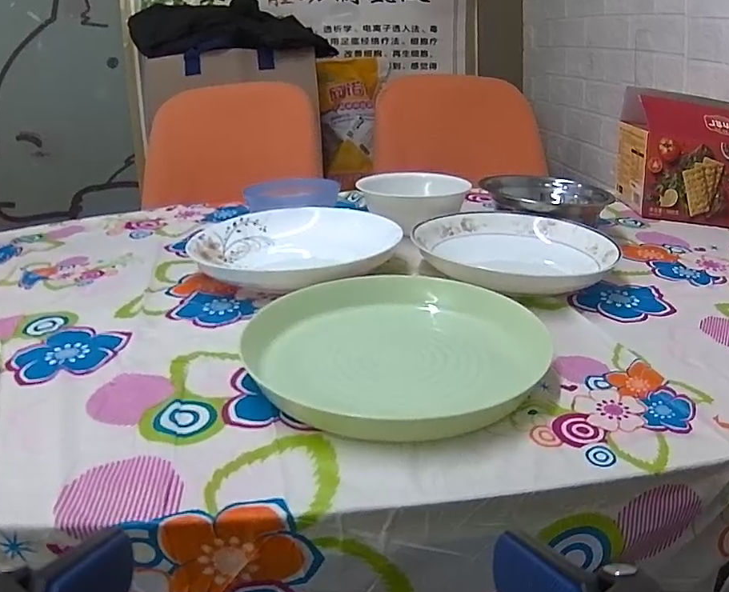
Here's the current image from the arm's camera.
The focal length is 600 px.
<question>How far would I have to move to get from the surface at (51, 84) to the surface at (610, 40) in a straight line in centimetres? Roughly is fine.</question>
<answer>144cm</answer>
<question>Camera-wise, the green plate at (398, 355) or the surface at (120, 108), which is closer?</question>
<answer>the green plate at (398, 355)</answer>
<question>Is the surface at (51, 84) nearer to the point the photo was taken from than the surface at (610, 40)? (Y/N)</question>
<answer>N</answer>
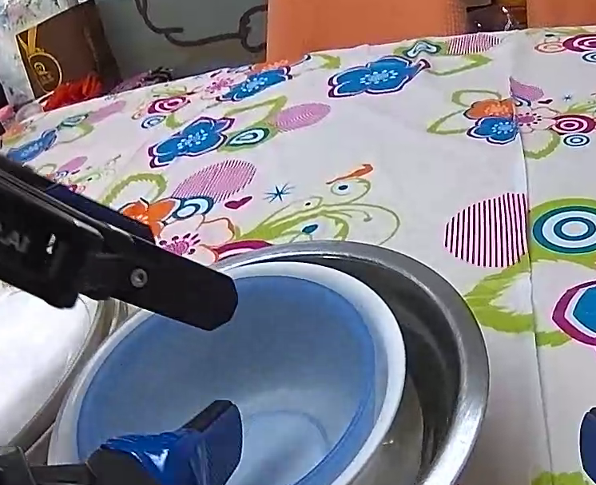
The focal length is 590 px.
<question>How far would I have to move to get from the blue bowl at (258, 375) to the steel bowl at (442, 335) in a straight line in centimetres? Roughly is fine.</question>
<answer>8cm</answer>
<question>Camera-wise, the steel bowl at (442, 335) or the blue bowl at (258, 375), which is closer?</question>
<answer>the steel bowl</answer>
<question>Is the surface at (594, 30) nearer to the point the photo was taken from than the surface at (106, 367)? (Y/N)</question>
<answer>N</answer>
